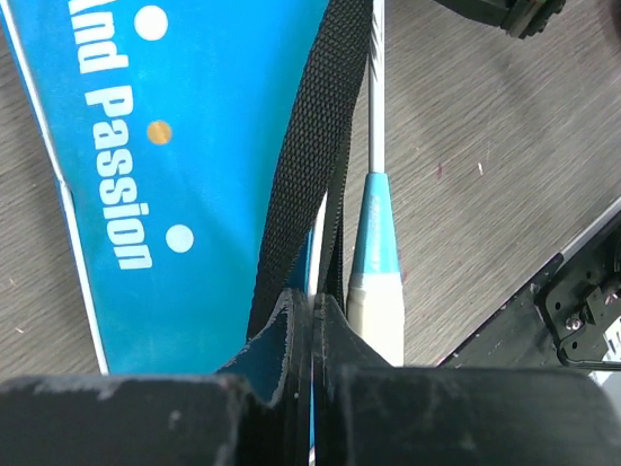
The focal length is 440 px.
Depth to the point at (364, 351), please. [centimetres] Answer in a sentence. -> The distance between the lens and the point at (364, 351) is 9.3 cm.
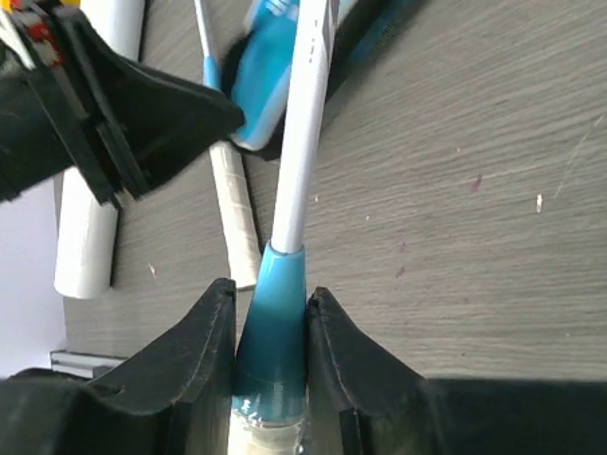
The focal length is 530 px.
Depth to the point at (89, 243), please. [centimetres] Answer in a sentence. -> The distance between the lens and the point at (89, 243) is 60.6 cm.
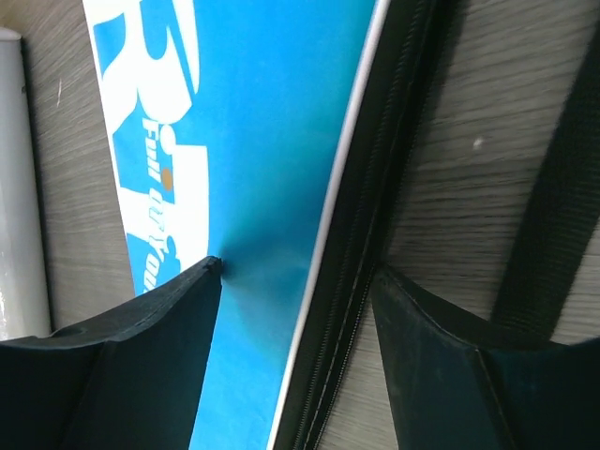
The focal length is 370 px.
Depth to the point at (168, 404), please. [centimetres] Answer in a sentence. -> The distance between the lens and the point at (168, 404) is 9.1 cm.
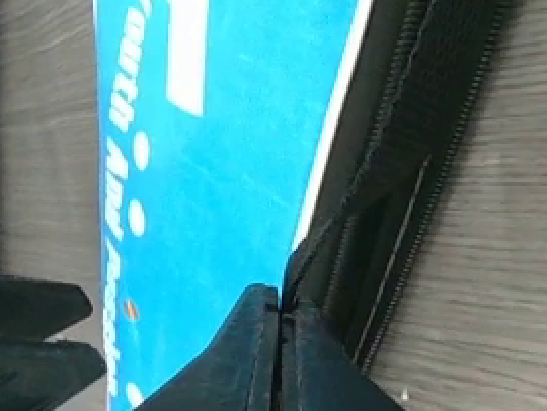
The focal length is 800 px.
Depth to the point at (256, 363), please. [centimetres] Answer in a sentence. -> The distance between the lens and the point at (256, 363) is 10.6 cm.
